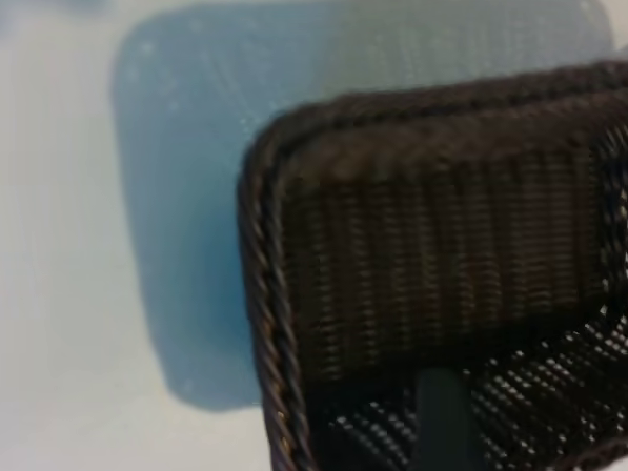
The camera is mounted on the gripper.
Input: In this picture, how far from the camera is point (392, 101)?
Output: about 21.1 centimetres
Input: Can you estimate how far point (527, 151) is from point (0, 361)?
Output: about 29.4 centimetres
Input: Check if point (235, 2) is closer to camera than point (429, 123).
Output: no
Input: Compare the depth of point (381, 320) and point (249, 250). Which is farther?
Output: point (381, 320)
